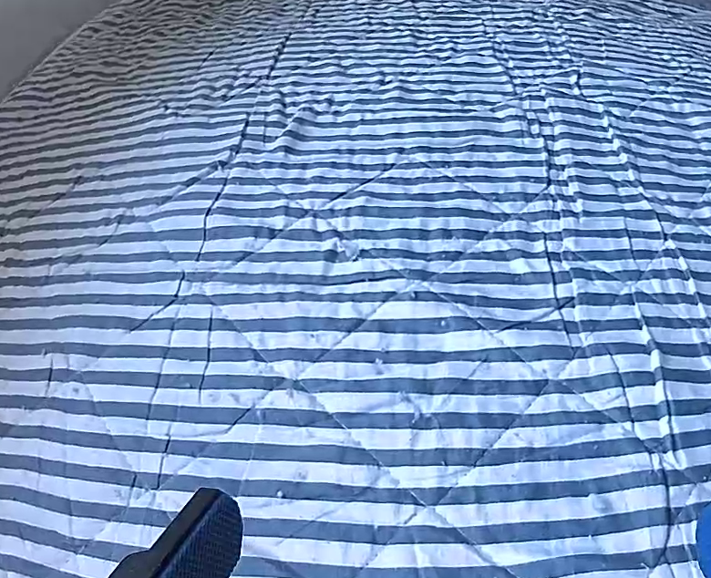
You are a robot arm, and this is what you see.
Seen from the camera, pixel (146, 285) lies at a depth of 0.383 meters.
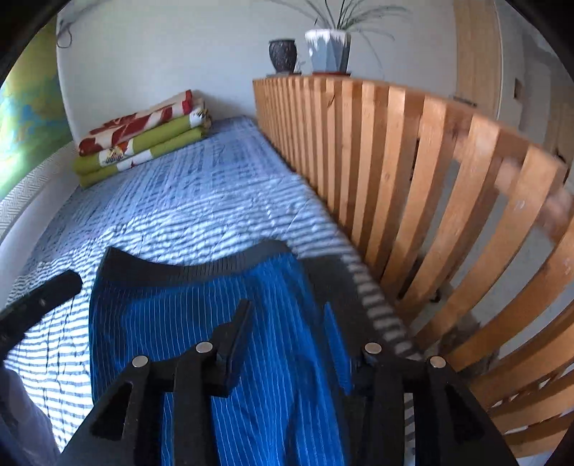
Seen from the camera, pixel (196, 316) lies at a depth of 0.157 meters.
